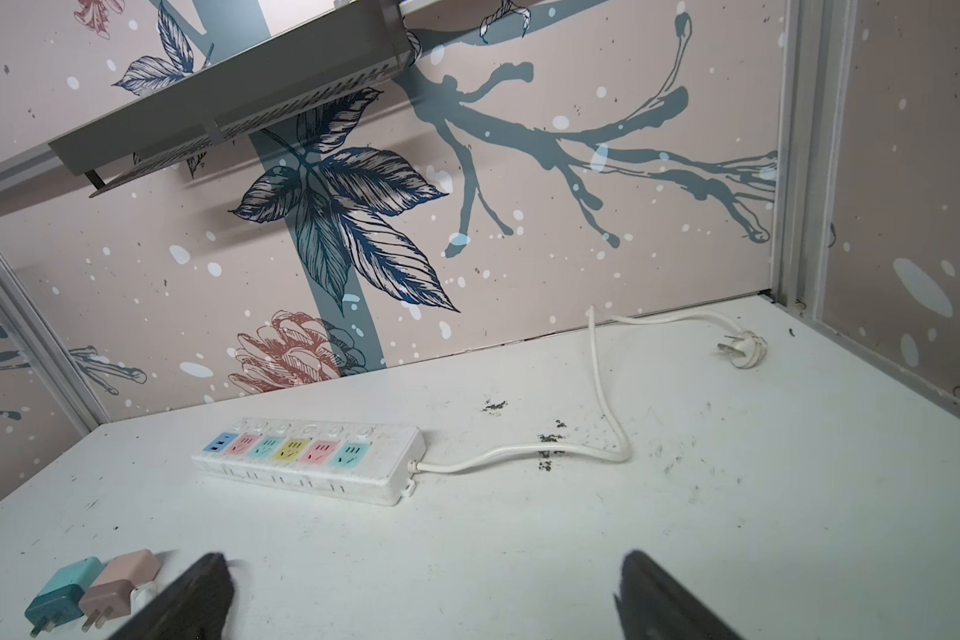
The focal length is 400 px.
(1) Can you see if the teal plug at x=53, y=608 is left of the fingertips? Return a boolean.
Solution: True
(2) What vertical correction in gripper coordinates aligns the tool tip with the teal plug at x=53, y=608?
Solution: 266 millimeters down
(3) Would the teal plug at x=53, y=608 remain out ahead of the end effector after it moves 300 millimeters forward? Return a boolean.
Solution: False
